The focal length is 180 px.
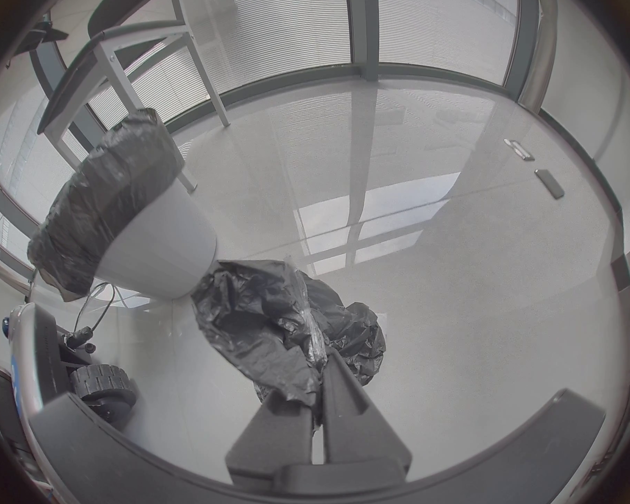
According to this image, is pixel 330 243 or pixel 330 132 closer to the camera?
pixel 330 243

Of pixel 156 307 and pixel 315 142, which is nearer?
pixel 156 307

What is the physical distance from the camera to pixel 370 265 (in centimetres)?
25.9

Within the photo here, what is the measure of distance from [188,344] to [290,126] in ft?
2.014

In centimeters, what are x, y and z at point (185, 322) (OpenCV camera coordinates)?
(-22.2, 12.0, 25.4)

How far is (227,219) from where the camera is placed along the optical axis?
13.35 inches

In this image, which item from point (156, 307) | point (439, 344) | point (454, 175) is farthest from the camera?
point (454, 175)

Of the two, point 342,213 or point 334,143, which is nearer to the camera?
point 342,213

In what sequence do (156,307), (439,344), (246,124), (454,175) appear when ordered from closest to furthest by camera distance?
(439,344)
(156,307)
(454,175)
(246,124)

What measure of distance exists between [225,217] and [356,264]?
0.902 feet

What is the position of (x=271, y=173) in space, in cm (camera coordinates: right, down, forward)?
(-10.0, -17.9, 38.5)

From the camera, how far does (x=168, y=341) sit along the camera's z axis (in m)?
0.240

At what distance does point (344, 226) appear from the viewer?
29.6 centimetres

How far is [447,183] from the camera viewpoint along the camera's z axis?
1.030ft

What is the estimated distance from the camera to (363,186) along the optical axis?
331 millimetres

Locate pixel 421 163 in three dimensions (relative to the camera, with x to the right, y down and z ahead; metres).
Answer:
(0.242, -0.201, 0.347)

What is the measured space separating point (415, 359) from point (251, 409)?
22.9 centimetres

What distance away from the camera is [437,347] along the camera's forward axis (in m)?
0.193

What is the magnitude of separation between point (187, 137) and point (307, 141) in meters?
0.608

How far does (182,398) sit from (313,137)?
63.4cm

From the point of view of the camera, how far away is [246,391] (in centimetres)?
19.9

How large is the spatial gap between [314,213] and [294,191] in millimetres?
73

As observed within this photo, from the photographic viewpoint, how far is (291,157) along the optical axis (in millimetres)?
403
